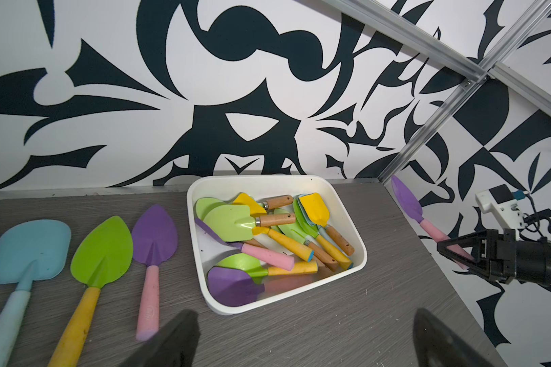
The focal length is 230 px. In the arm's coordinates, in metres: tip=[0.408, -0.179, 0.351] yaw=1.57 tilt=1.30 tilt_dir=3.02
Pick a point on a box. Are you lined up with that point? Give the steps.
Box: at (357, 267)
Spot straight below the gripper: below the image
Offset right in the image ≈ 0.245 m
Offset up in the image ≈ 0.214 m
Image right, in the arm's axes = (cos(yaw), sin(yaw)) = (cos(1.57), sin(1.57)) = (0.001, 1.000)
Image up, in the arm's axes = (-sin(yaw), cos(yaw)) = (-1.000, 0.001)
Move = offset right * image right + offset up * image up = 0.245 * (0.001, 1.000) + 0.214 * (-1.000, 0.001) = (-0.214, 0.245) m
Target = tip + move = (0.408, -0.179) + (-0.214, 0.245) = (0.194, 0.066) m
Length of the move = sqrt((-0.214)^2 + 0.245^2) = 0.325 m
Lined up (within 0.02 m)? 0.325 >= 0.02, so no
